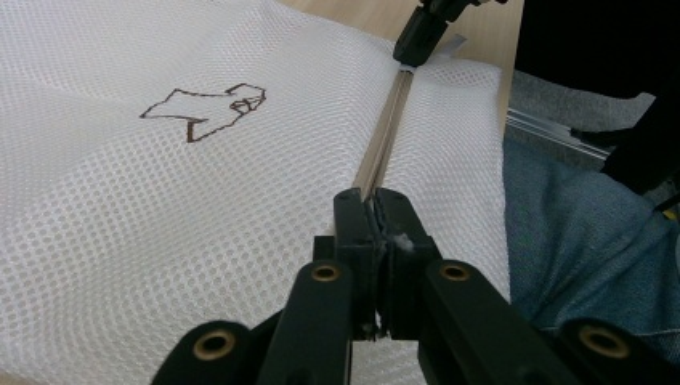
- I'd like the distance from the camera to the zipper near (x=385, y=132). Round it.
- About 23 cm from the camera.
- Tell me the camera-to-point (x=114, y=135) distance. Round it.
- I'd estimate 21 cm.
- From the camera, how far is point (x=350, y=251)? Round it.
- Maybe 8 cm.
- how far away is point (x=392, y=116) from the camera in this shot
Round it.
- It's about 24 cm away.
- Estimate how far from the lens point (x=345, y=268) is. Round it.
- Estimated at 7 cm.
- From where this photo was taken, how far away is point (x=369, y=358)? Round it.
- I'd say 15 cm.
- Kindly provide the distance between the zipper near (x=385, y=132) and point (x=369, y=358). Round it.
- Roughly 14 cm in a straight line.
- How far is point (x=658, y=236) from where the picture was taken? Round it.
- I'd say 29 cm.
